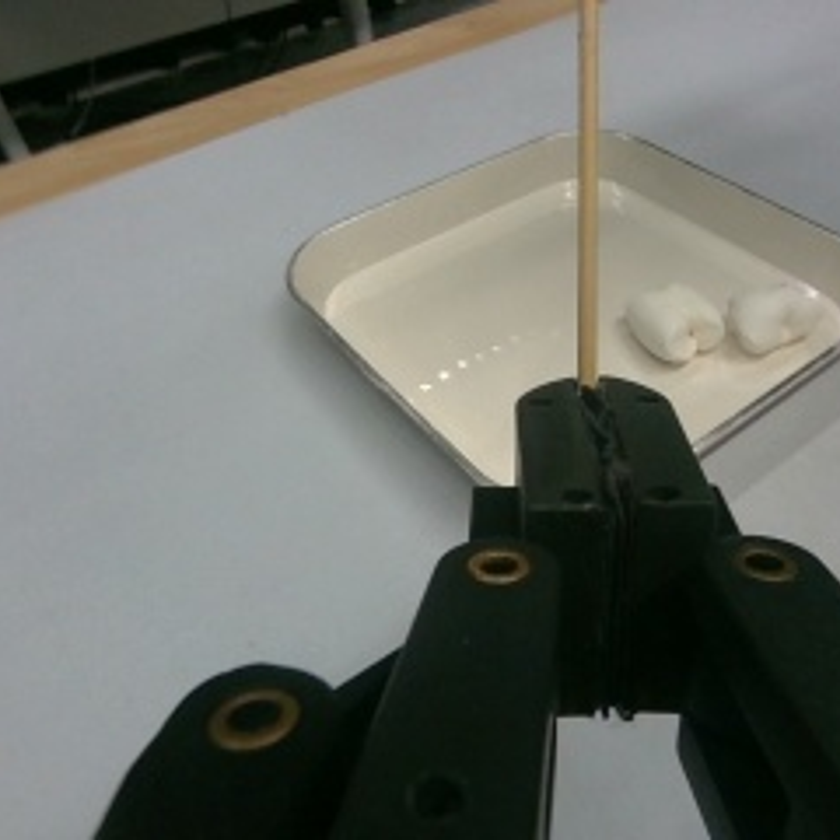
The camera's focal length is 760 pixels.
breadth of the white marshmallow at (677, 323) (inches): 1
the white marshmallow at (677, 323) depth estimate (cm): 23
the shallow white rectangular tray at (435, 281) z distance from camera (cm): 27
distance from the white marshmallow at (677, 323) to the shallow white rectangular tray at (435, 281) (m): 0.09
